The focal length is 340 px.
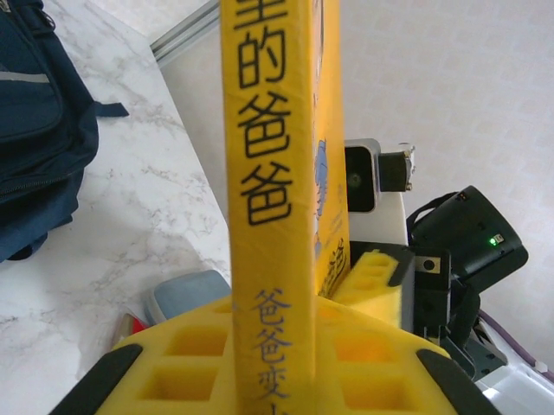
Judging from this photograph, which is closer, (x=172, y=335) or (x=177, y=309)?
(x=172, y=335)

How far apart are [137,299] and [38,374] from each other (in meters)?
0.14

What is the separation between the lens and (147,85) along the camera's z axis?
66.3 cm

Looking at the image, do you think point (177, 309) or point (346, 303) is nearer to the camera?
point (346, 303)

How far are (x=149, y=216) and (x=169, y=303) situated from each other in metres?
0.15

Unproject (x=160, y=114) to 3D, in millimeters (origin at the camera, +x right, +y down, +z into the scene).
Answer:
(-225, -178, 658)

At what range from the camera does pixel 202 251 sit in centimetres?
58.5

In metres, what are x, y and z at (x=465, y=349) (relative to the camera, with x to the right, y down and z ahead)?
(0.157, 0.119, 0.277)

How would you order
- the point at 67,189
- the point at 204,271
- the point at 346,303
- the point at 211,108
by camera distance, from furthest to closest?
the point at 211,108
the point at 204,271
the point at 67,189
the point at 346,303

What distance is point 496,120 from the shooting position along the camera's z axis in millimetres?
598

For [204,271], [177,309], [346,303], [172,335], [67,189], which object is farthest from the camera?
[204,271]

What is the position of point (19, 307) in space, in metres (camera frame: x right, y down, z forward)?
(-0.220, 0.087, 0.287)

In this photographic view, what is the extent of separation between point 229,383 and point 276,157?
0.04m

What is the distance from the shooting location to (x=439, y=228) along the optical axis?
0.26 metres

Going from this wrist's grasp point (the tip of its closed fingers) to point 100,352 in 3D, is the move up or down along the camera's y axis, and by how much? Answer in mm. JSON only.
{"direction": "down", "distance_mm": 117}

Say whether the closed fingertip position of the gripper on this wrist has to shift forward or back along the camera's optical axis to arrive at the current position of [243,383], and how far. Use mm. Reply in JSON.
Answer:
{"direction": "back", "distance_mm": 43}

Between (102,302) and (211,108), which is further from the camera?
(211,108)

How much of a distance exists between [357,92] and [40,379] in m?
0.65

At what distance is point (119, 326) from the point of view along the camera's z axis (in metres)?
0.36

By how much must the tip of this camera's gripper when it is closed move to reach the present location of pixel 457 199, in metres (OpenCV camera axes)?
(0.138, -0.035, 0.162)

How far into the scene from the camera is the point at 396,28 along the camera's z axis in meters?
0.64

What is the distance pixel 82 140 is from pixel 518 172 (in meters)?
0.67

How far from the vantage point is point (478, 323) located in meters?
0.31

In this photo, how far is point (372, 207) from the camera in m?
0.20

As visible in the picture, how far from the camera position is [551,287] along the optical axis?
0.59m

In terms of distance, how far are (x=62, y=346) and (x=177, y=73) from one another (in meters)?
0.66

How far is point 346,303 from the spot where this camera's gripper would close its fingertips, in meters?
0.05
